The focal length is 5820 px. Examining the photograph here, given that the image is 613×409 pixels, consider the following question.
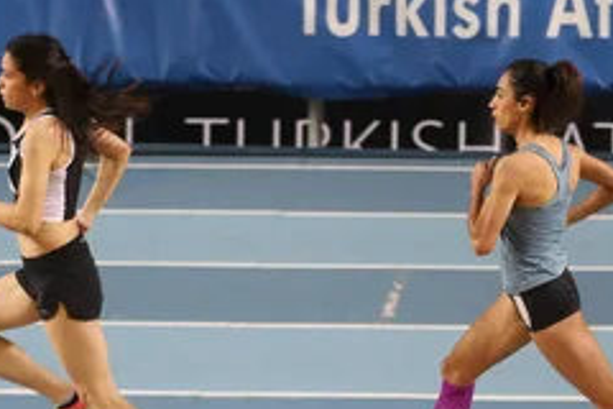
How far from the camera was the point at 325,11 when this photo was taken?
112 feet

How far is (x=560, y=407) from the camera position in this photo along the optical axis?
24271mm

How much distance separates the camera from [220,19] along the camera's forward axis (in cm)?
3416

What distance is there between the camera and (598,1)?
33.8 m

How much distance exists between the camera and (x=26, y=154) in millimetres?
19132

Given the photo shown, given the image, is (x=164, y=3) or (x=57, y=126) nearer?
(x=57, y=126)

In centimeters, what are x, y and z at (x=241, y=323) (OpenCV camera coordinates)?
(-30, 55, 2718)

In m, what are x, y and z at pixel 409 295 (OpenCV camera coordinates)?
(0.50, 0.44, 28.31)

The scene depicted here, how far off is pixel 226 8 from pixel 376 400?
1000 centimetres

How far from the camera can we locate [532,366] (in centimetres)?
2584

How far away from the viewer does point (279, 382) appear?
24964mm

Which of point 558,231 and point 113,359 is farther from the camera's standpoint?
point 113,359

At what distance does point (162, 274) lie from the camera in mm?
29159

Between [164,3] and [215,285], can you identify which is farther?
[164,3]

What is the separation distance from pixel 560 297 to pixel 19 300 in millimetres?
1813

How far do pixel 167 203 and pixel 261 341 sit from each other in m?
6.21

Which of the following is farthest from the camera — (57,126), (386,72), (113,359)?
(386,72)

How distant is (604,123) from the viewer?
35808mm

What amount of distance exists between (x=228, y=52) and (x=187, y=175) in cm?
82

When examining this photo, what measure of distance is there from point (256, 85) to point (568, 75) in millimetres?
14999

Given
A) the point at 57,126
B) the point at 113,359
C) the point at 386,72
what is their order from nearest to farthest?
the point at 57,126 → the point at 113,359 → the point at 386,72

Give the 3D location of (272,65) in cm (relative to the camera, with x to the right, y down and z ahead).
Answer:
(-20, -82, 3428)

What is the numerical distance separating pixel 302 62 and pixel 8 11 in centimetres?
176
